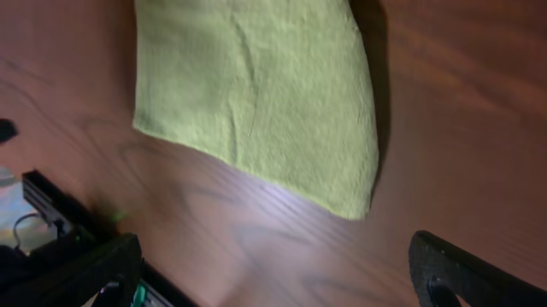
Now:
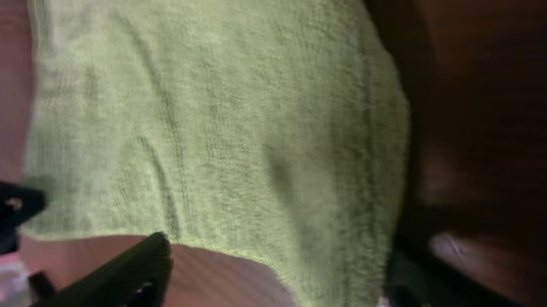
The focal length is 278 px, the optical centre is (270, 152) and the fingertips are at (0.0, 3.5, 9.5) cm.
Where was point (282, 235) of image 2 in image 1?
[307, 180]
